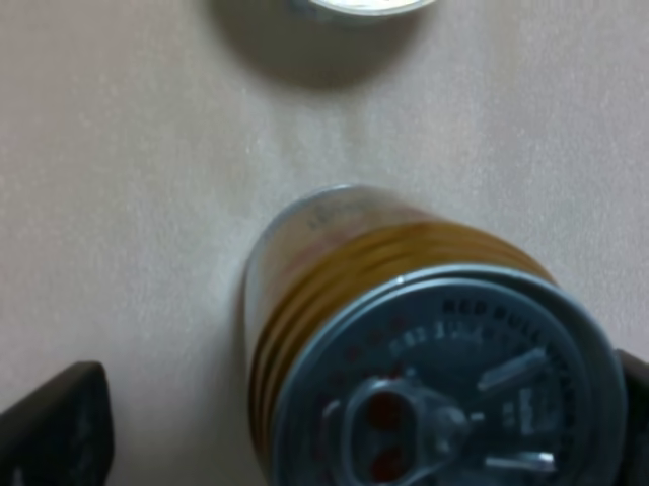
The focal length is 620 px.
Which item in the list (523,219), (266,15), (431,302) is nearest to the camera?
(431,302)

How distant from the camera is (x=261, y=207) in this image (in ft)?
0.580

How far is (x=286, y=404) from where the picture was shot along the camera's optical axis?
0.098 metres

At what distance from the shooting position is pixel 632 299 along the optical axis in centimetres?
19.8

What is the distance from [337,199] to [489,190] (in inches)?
1.96

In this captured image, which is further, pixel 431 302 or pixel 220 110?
pixel 220 110

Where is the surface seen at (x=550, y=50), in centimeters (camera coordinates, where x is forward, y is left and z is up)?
(17.9, -6.4, 5.5)

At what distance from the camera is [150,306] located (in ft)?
0.584

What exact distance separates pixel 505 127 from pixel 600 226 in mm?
44

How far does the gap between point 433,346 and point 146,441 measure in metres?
0.119

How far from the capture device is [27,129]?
0.540ft

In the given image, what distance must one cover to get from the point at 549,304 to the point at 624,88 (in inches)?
4.47

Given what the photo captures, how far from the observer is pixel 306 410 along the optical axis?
3.90 inches

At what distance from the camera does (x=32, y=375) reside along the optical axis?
0.582 ft

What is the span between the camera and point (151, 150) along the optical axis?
0.558ft

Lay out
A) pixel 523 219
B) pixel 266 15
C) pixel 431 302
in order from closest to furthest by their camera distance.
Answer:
pixel 431 302 → pixel 266 15 → pixel 523 219

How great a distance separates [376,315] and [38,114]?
11.7 centimetres

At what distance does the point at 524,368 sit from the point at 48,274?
0.429ft

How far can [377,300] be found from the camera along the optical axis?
9.5 cm

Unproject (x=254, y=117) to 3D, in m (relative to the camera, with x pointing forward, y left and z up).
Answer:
(0.172, 0.020, 0.035)

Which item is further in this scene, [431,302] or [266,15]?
[266,15]

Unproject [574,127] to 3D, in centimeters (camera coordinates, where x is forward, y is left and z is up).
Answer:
(18.4, -7.3, 3.4)
